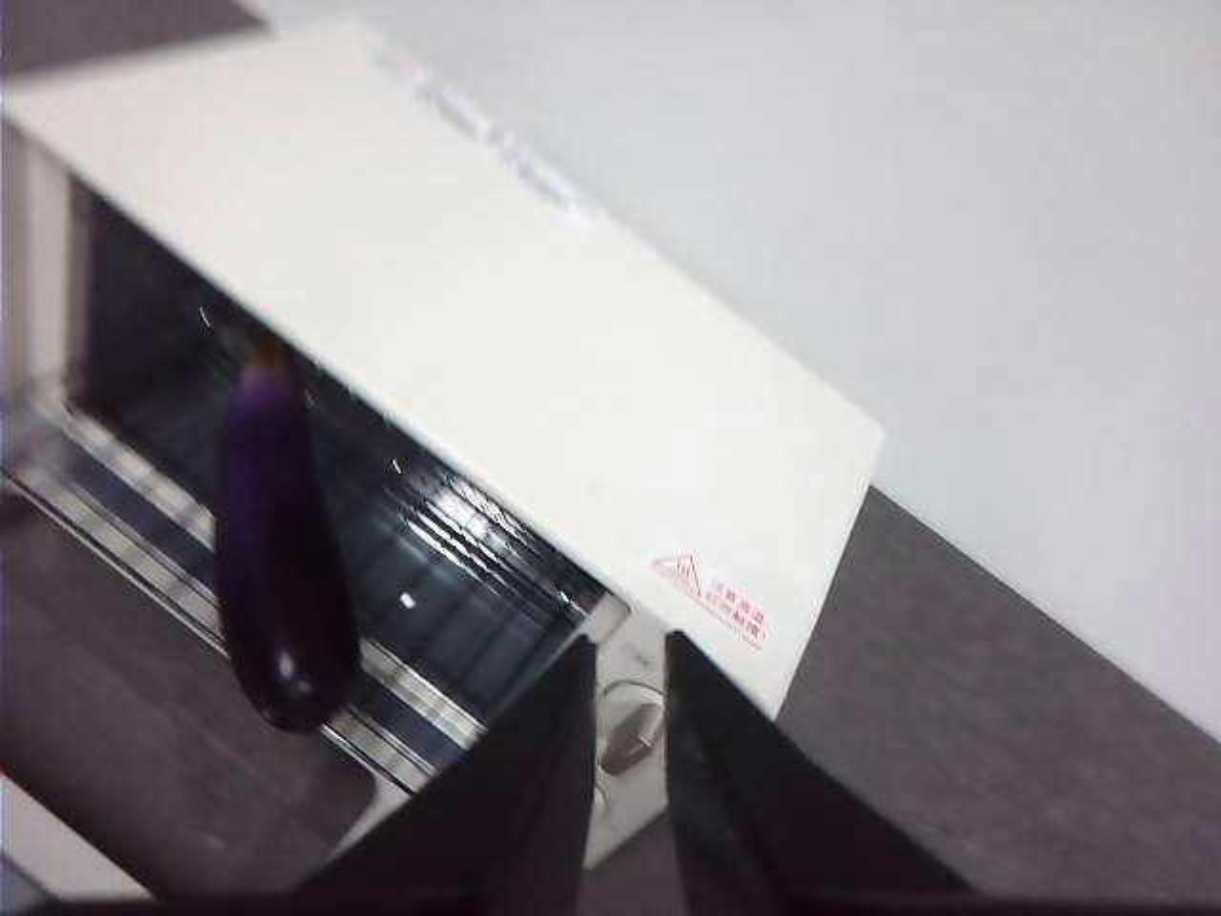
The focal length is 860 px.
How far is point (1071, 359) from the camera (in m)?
0.652
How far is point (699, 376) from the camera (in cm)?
40.6
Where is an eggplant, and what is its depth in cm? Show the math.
Pixel: (281, 582)
Opposite edges: (237, 388), (310, 727)
Apparent size = sqrt((310 - 237)**2 + (727 - 388)**2) = 347 px
Real size ~ 16.5 cm
Distance = focal length * real size / apparent size = 860 * 16.5 / 347 = 40.9 cm
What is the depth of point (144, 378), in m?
0.443
